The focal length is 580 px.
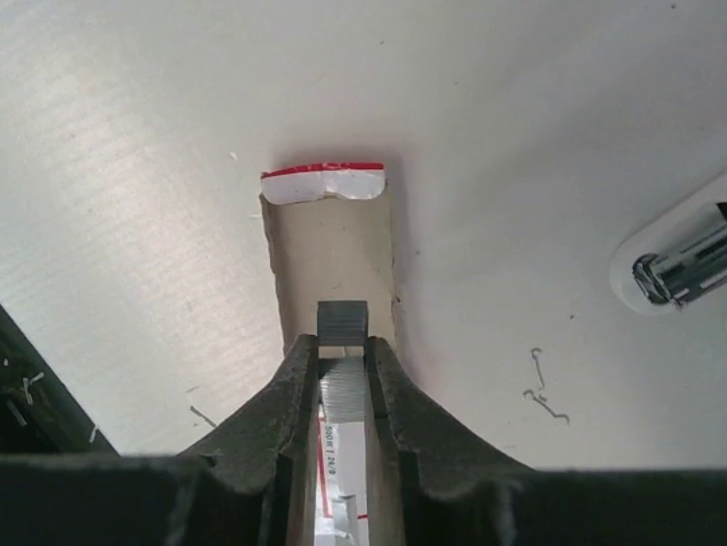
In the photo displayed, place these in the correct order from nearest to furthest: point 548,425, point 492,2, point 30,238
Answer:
point 492,2 → point 30,238 → point 548,425

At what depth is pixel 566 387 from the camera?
0.682 ft

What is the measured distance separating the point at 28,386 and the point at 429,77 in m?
0.189

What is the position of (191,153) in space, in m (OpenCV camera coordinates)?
(-0.054, -0.037, 0.180)

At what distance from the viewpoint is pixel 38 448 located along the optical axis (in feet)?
0.744

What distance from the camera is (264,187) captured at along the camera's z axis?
174 millimetres

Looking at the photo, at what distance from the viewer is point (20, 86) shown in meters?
0.172

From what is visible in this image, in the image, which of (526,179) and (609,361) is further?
(609,361)

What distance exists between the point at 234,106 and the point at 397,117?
5.0cm

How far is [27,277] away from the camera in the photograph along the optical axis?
0.629ft

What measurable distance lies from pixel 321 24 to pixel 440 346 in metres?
0.110

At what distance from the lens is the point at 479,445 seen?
82 millimetres

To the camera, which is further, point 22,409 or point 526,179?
point 22,409

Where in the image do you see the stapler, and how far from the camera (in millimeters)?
(716,246), 174 millimeters

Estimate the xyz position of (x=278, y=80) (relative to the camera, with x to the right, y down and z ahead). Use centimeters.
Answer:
(-2.5, -5.8, 17.3)

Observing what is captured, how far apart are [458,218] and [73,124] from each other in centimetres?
12.4

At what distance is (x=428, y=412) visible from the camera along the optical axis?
0.094 meters

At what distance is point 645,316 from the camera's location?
0.199 metres
